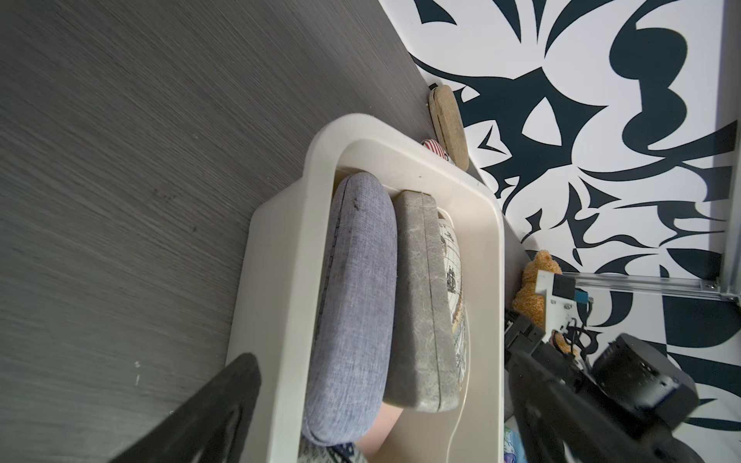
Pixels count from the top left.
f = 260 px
> Is the grey fabric case @ (423,370) within 5 cm of the gripper's line of approach?
A: No
B: Yes
A
> If I'm looking through this camera, how far away is the grey fabric case @ (423,370)?
A: 17.1 cm
B: 32.0 cm
A
